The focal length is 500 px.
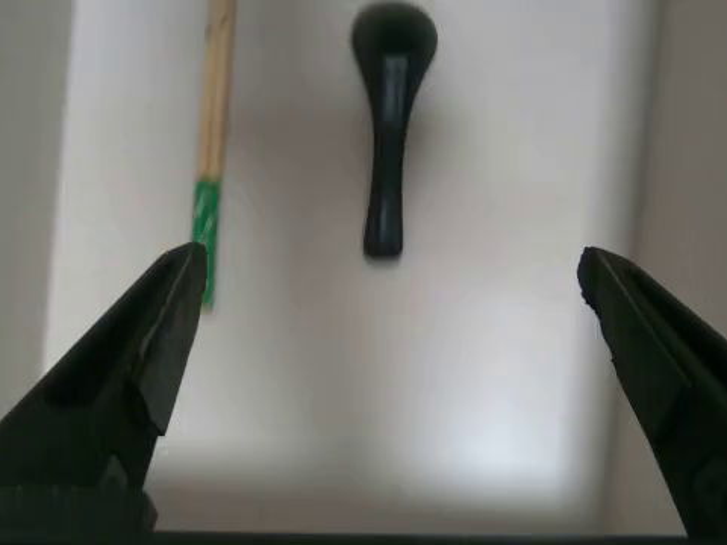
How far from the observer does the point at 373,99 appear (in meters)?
0.27

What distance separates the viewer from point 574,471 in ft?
0.99

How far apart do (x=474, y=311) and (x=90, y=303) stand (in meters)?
0.22

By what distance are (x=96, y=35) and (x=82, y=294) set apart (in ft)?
0.47

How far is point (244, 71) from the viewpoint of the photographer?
276 mm

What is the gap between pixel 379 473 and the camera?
300 mm

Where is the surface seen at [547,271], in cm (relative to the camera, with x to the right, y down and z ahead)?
(11.0, -0.1, 29.8)

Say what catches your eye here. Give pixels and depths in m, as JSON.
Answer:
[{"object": "chopsticks", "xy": [212, 137], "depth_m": 0.273}]

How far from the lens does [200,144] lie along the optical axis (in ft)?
0.90

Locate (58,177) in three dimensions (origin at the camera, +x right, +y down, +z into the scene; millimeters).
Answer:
(-168, -52, 270)

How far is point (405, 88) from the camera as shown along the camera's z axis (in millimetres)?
262

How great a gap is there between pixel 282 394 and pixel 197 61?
0.20m

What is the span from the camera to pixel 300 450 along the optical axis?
0.30 meters

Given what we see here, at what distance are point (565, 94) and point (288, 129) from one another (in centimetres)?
15.9

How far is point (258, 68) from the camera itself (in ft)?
0.91
